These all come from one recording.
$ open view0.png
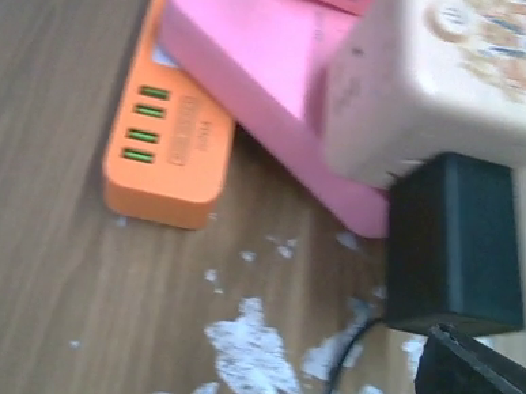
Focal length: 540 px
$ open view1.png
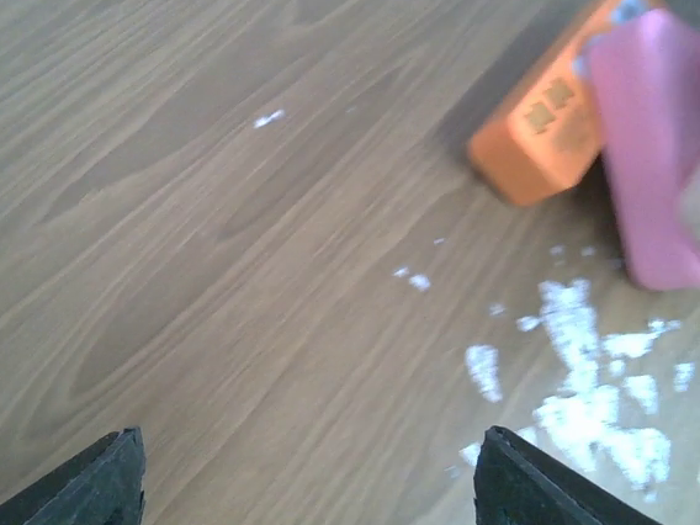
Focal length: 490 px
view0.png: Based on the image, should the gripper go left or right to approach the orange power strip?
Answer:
left
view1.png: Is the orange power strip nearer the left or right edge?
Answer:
right
